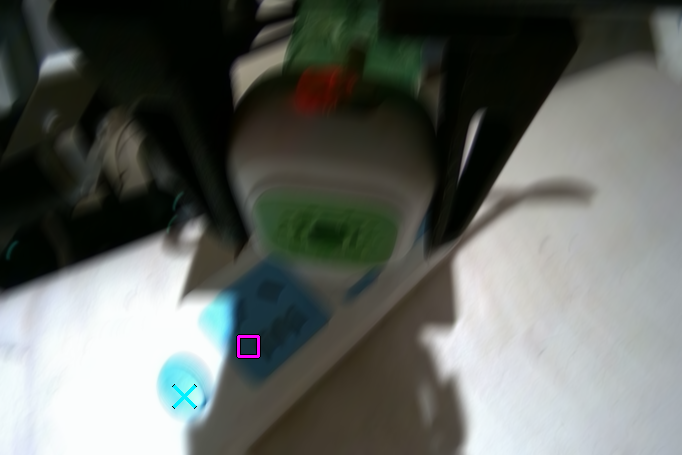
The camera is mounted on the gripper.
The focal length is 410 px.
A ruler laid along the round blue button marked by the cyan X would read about 1.9 cm.
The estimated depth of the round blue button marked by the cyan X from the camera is 12.9 cm.
